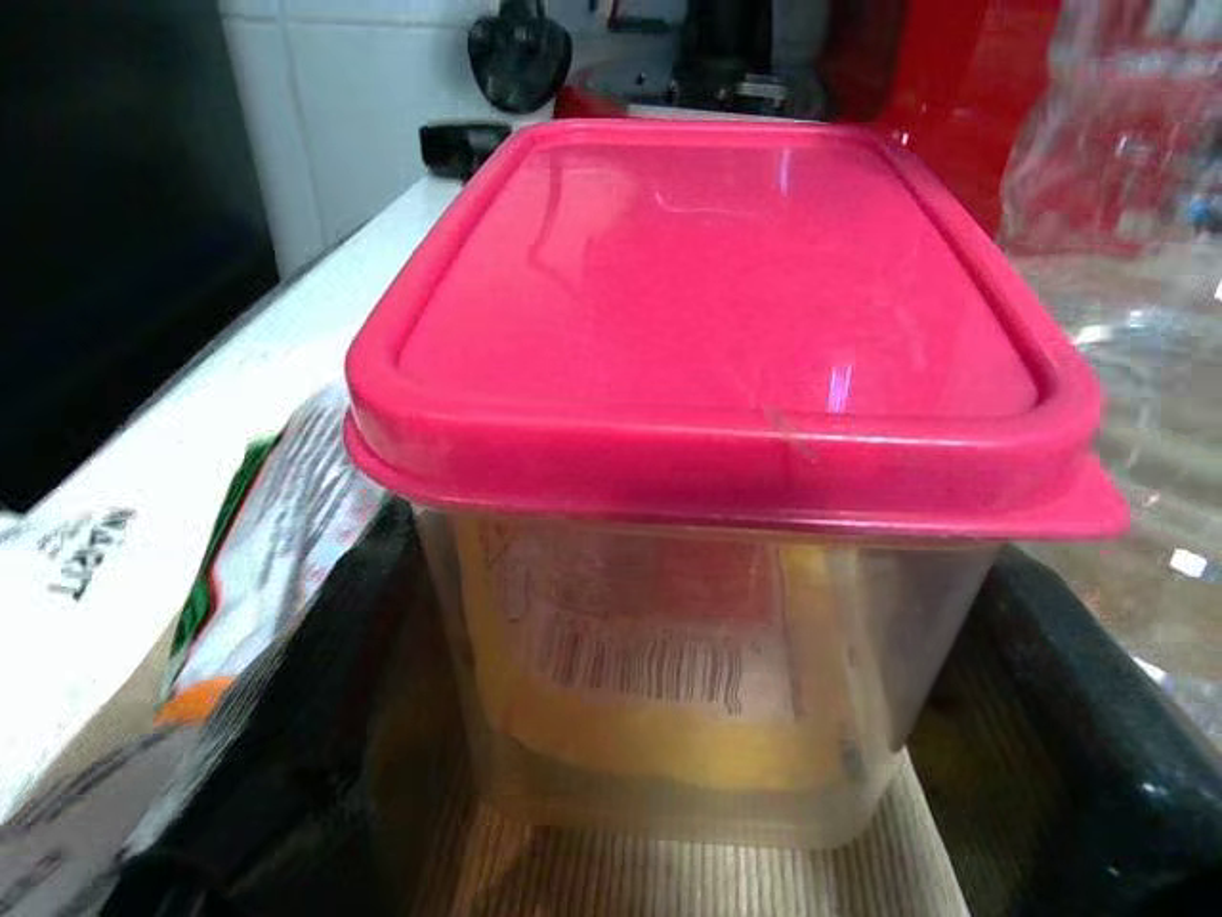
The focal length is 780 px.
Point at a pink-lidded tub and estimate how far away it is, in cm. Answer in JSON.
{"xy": [715, 402], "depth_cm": 5.7}
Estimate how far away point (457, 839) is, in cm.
8.8
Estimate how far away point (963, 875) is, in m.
0.07
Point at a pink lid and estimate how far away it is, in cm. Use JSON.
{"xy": [753, 325], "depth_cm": 6.9}
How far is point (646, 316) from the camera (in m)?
0.07
